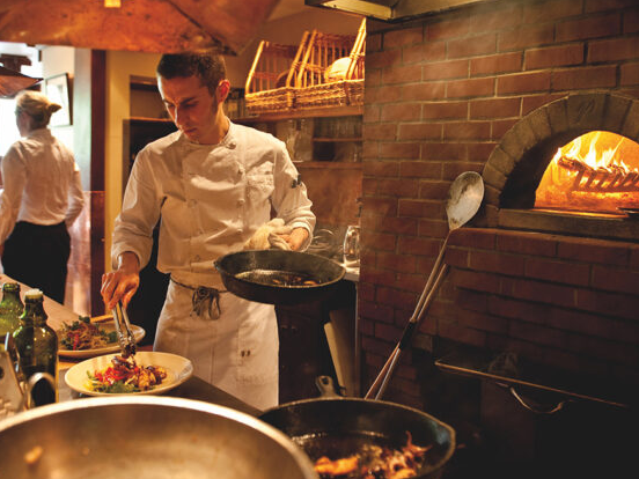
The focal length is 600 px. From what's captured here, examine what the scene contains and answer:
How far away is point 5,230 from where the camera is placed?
4.56 metres

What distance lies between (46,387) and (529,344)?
69.1 inches

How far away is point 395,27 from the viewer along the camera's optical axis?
2691 millimetres

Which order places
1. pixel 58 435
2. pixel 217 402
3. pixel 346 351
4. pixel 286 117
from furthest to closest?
pixel 286 117, pixel 346 351, pixel 217 402, pixel 58 435

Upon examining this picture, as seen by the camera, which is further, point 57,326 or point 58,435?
point 57,326

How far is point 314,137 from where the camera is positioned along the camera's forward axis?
4.88 m

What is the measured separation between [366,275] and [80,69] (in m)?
4.14

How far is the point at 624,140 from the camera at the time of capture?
221cm

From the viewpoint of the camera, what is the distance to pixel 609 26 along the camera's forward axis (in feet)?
6.60

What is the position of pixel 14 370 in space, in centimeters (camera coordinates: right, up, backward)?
(-54, -23, -108)

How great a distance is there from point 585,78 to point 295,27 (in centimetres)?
379

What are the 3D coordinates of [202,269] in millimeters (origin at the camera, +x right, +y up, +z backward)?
(-466, -116, -2394)

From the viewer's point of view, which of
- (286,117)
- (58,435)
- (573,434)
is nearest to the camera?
(58,435)

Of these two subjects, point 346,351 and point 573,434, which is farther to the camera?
point 346,351

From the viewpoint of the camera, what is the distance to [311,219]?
260 cm

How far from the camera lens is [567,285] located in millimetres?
2145

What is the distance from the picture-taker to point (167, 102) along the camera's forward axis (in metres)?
2.28

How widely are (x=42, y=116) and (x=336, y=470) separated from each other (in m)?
4.44

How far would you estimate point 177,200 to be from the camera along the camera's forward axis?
2.44 metres

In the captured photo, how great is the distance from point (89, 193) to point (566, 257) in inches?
185

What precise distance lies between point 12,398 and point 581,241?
5.91ft

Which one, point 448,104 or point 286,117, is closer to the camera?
point 448,104

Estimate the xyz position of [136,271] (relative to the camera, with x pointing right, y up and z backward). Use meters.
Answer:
(-0.65, -0.11, -2.13)
